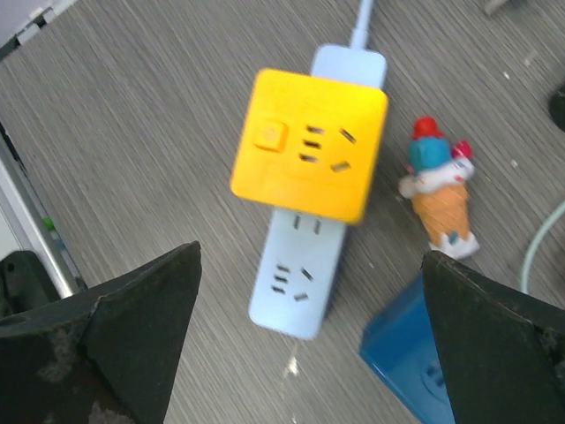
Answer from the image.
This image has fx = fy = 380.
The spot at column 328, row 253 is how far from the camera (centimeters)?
21.8 cm
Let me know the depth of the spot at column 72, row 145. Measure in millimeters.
302 mm
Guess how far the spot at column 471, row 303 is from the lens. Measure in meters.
0.096 m
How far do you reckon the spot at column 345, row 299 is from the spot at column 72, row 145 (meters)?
0.233 m
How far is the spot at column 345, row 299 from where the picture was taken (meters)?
0.241 m
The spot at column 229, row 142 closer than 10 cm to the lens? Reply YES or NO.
NO
